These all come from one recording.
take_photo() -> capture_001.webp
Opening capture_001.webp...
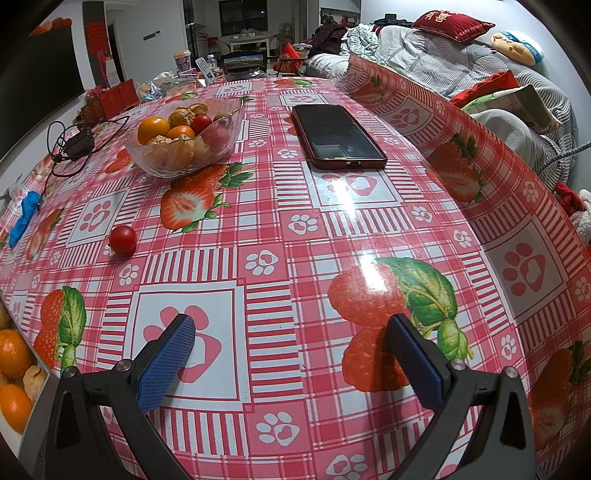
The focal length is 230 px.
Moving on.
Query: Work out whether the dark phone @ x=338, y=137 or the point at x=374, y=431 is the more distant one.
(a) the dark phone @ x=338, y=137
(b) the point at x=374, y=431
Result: a
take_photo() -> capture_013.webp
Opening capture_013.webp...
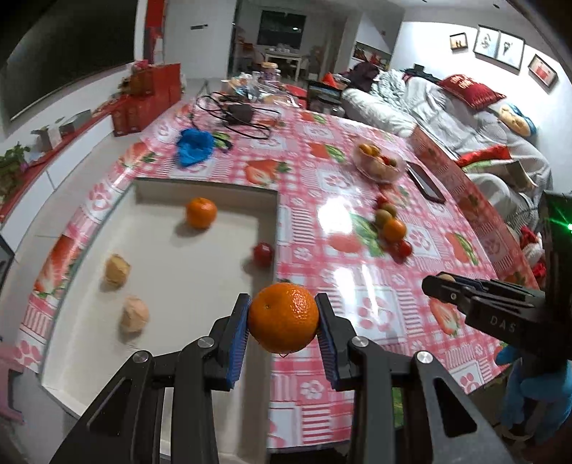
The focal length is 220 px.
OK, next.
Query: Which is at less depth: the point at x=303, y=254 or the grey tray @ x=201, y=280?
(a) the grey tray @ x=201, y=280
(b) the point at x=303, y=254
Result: a
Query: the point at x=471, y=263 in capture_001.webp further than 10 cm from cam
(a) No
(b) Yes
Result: b
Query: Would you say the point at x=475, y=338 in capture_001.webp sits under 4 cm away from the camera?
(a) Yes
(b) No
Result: b
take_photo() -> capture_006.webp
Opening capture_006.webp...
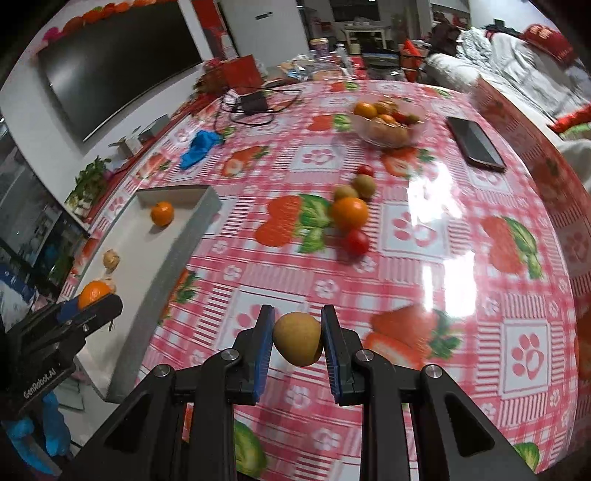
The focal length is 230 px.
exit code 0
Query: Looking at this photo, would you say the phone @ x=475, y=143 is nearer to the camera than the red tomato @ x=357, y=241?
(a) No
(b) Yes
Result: a
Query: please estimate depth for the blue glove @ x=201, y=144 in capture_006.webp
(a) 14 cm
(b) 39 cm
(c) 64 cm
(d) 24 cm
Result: b
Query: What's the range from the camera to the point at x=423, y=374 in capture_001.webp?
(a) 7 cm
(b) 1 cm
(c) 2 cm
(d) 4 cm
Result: a
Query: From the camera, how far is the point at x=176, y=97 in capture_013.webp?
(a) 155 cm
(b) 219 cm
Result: b
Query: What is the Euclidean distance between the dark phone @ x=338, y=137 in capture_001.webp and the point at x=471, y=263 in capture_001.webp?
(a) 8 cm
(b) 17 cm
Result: b
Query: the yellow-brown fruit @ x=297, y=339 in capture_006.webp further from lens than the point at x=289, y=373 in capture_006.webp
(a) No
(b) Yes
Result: a
